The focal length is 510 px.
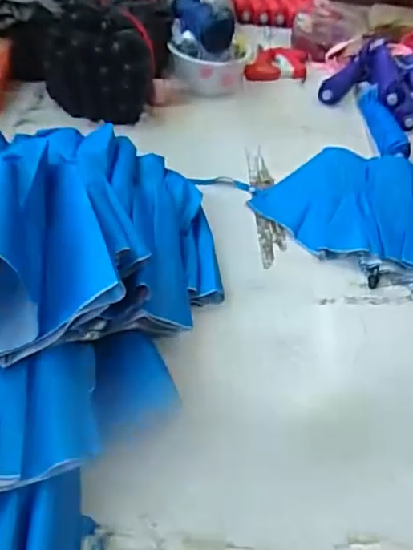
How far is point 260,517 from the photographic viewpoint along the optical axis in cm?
53.0

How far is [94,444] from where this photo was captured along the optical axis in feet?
1.692

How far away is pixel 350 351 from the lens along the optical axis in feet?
2.262

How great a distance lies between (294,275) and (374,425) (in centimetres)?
25.0

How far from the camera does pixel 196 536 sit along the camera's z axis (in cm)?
51.4

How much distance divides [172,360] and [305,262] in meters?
0.284

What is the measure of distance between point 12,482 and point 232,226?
1.688 ft

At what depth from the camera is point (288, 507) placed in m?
0.539

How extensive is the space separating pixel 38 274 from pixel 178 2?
0.844 m

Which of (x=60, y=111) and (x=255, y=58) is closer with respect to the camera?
(x=60, y=111)

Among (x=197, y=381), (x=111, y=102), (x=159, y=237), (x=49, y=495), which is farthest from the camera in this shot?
(x=111, y=102)

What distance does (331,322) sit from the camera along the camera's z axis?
0.718 m

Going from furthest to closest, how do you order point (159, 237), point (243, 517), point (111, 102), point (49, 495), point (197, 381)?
point (111, 102)
point (159, 237)
point (197, 381)
point (243, 517)
point (49, 495)

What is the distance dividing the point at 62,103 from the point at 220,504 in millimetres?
817

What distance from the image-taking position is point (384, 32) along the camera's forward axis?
143.2cm

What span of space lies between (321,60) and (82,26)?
0.636 m

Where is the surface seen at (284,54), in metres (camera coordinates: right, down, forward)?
(0.195, -0.555, 1.303)

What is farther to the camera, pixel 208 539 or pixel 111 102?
pixel 111 102

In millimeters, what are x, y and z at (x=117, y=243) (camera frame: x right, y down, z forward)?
(-102, -36, 585)

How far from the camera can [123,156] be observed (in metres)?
0.796

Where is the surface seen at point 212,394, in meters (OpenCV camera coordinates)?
(0.007, 0.140, 0.599)

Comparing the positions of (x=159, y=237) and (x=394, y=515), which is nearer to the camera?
(x=394, y=515)

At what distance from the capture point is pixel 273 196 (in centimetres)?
91.1
